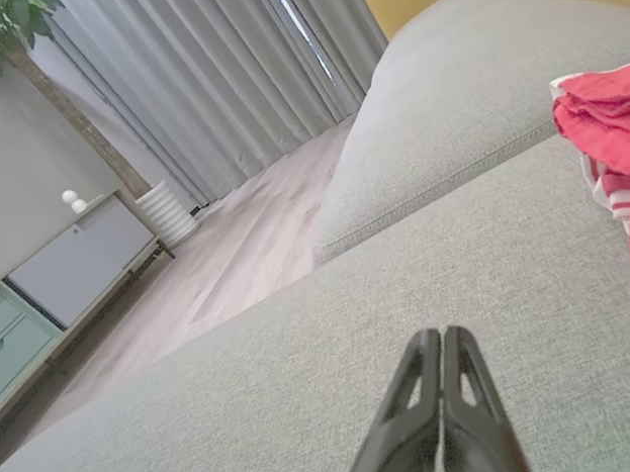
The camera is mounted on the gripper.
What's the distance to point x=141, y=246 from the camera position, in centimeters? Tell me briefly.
The camera sees point x=141, y=246 at a depth of 309.5 centimeters.
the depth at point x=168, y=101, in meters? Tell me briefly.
Measured from the camera, point x=168, y=101 is 4.017 meters away.
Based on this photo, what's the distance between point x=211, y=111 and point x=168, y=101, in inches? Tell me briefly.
The distance of point x=211, y=111 from point x=168, y=101 is about 12.0 inches.
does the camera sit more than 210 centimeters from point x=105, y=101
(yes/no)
Yes.
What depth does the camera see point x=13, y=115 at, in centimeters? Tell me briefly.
Relative to the camera, point x=13, y=115 sits at a depth of 335.6 centimeters.
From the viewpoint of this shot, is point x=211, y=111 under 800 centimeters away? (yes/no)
Yes.
